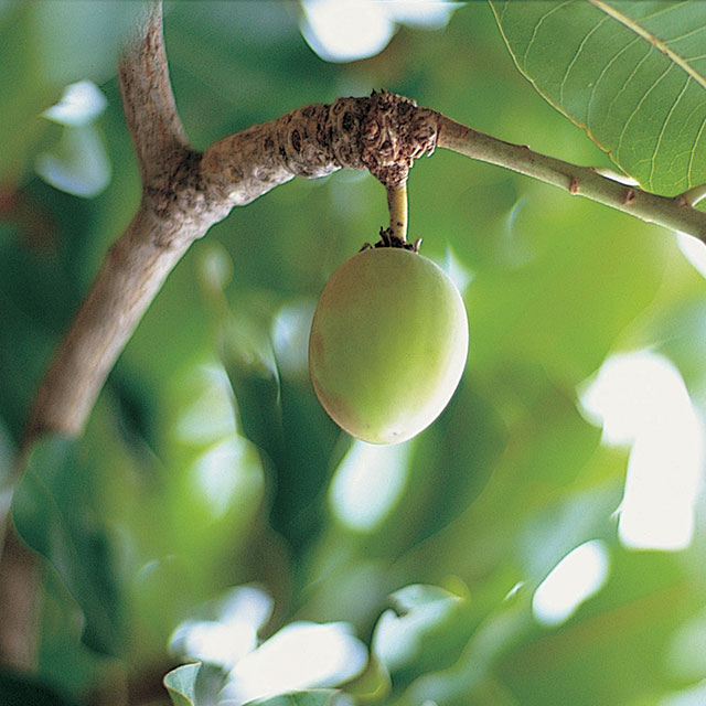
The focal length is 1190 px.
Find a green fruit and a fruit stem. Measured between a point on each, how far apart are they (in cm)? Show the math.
Green fruit: pixel (386, 344), depth ≈ 26.6 cm
Fruit stem: pixel (397, 211), depth ≈ 27.6 cm
Difference across the image ≈ 3.1 cm
Depth difference = 27.6 - 26.6 = 1.0 cm
Total distance = √(difference across the image² + depth difference²) = √(3.1² + 1.0²) = 3.3 cm
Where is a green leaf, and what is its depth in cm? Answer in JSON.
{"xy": [70, 535], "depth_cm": 33.7}
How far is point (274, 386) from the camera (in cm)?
41.7
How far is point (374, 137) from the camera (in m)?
0.26
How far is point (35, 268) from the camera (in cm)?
42.2
